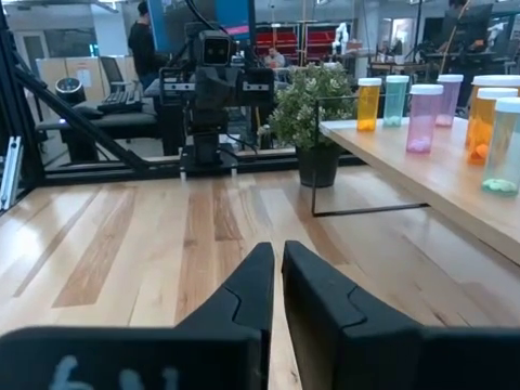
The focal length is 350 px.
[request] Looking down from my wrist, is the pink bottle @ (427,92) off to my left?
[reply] No.
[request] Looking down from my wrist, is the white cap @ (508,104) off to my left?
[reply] No.
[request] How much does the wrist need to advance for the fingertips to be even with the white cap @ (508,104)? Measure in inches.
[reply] 5.4 inches in the pointing direction.
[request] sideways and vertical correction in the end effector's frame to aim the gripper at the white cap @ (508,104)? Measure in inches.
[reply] Shift 6.4 inches to the right and 1.3 inches up.
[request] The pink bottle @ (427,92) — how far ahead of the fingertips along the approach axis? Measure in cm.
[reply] 23.4 centimetres or so.
